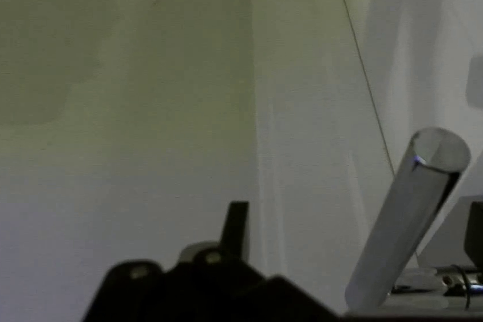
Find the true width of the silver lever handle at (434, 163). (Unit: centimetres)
1.6 cm
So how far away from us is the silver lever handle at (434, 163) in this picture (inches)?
4.6 in
